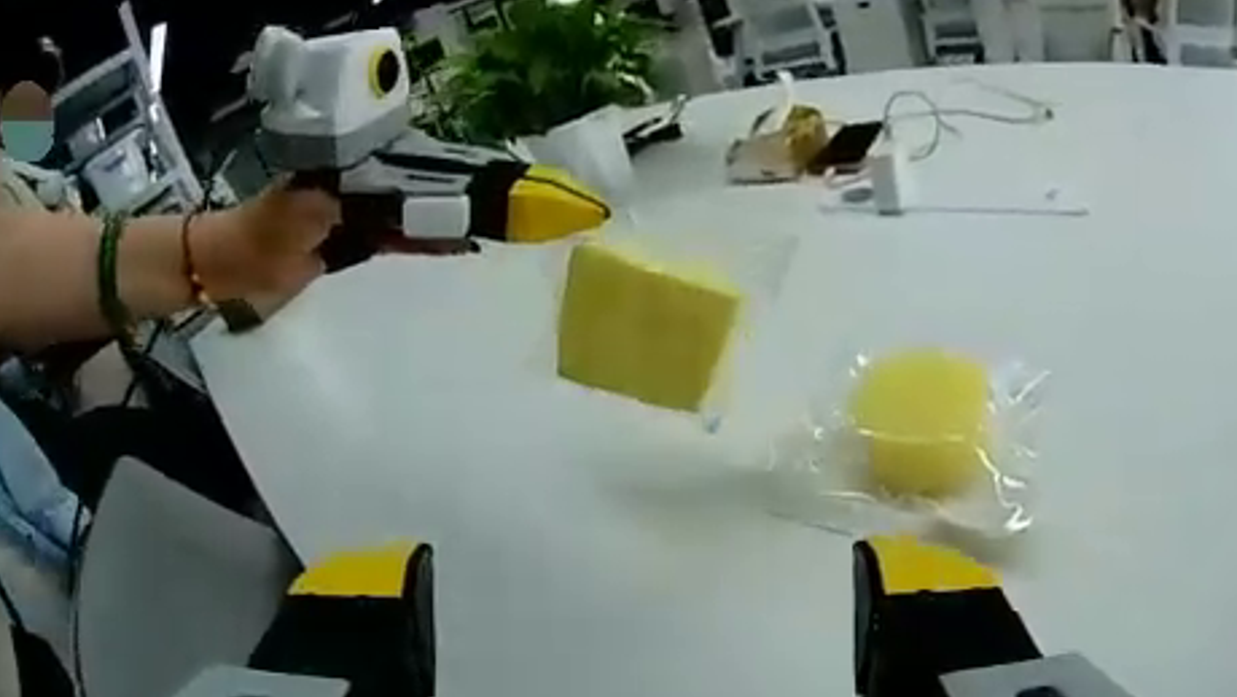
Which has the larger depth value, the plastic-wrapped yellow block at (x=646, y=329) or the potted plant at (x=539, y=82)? The potted plant.
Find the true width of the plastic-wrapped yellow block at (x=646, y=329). 8.2 cm.
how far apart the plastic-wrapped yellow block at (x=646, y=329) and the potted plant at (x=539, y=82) 53.3 cm.
